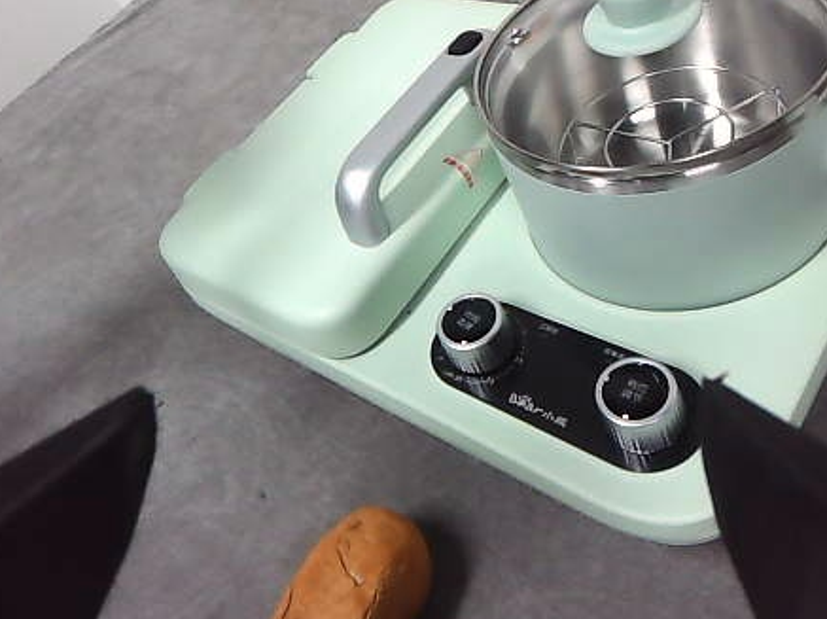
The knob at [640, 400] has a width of 0.031 m.
